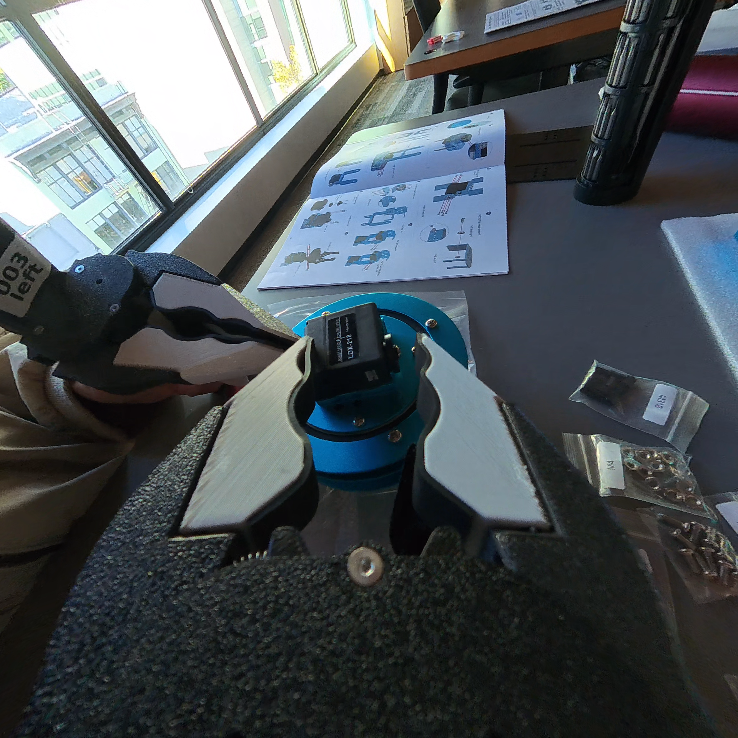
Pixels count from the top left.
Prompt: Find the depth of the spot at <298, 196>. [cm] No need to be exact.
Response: Roughly 242 centimetres from the viewpoint.

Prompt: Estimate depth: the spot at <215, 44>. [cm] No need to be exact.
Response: Depth: 207 centimetres.

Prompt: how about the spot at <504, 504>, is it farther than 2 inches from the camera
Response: yep

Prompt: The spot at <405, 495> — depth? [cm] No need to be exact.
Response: Depth: 16 centimetres.

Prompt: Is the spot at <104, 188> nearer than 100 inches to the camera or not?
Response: yep

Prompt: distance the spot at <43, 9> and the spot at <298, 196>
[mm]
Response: Just about 1390 millimetres.

